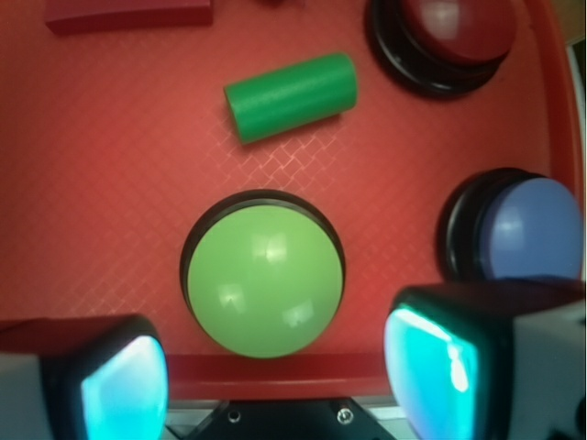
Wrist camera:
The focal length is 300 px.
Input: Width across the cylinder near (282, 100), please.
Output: 3cm.
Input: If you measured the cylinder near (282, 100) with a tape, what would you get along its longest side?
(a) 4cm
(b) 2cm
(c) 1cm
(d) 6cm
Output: d
